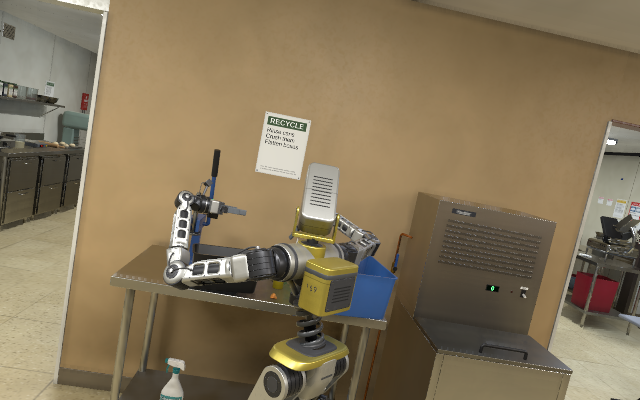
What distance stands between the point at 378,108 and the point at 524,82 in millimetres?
830

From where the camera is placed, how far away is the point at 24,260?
4.260m

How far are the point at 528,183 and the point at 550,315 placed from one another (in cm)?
81.4

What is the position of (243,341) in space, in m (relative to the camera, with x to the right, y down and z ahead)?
(-0.439, 0.811, 2.583)

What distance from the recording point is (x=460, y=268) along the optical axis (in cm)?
219.5

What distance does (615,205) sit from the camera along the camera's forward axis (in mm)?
7166

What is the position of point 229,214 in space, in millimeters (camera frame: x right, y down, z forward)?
(-499, 80, 2484)

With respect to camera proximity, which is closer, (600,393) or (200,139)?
(200,139)

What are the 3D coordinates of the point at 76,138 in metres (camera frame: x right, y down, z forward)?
(-3.924, -0.991, 7.263)

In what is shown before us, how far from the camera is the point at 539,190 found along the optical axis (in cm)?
258.9

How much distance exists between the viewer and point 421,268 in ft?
7.279

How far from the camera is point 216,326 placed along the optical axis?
2.561 m

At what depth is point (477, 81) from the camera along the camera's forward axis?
248.3 cm

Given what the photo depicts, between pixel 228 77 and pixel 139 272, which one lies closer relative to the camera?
pixel 139 272

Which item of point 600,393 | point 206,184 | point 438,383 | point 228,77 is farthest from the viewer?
point 600,393

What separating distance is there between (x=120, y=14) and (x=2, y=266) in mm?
2924

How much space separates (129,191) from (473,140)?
191.1 cm

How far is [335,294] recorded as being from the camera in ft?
4.816

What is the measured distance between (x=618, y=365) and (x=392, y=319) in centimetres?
351.4

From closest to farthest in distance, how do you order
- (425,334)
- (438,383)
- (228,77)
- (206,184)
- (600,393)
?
(206,184) < (438,383) < (425,334) < (228,77) < (600,393)

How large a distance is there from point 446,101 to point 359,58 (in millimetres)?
536

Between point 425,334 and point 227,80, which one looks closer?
point 425,334

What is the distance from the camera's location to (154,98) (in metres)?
2.378
